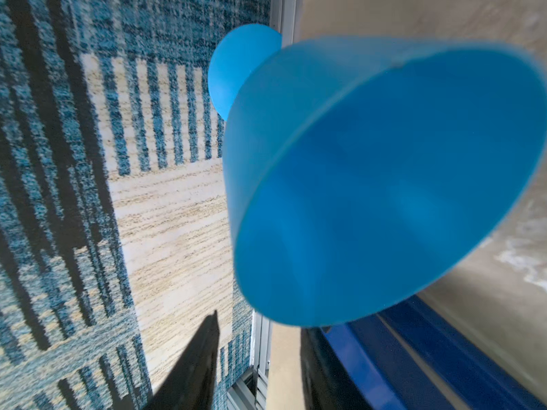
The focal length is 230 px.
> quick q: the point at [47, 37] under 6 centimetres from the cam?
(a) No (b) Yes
a
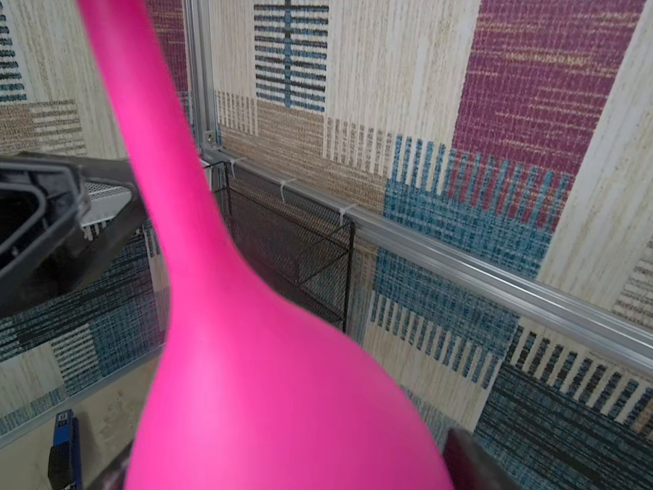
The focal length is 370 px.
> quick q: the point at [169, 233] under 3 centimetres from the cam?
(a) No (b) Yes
a
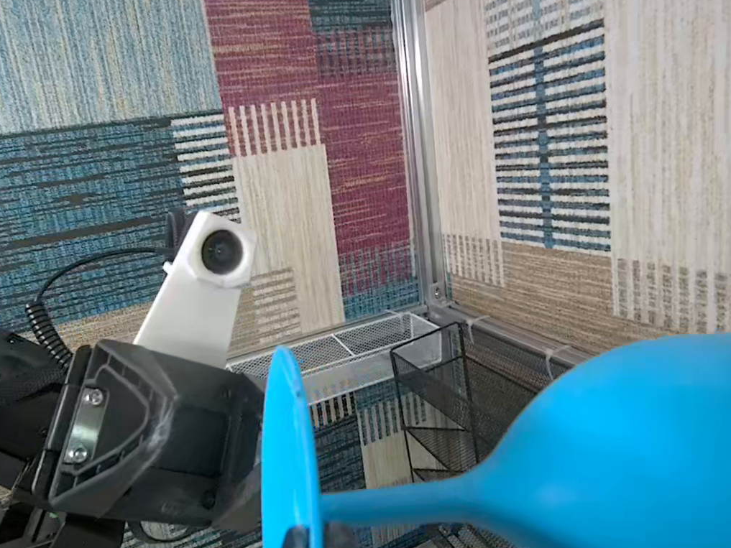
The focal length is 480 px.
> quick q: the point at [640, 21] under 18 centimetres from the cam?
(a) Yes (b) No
b
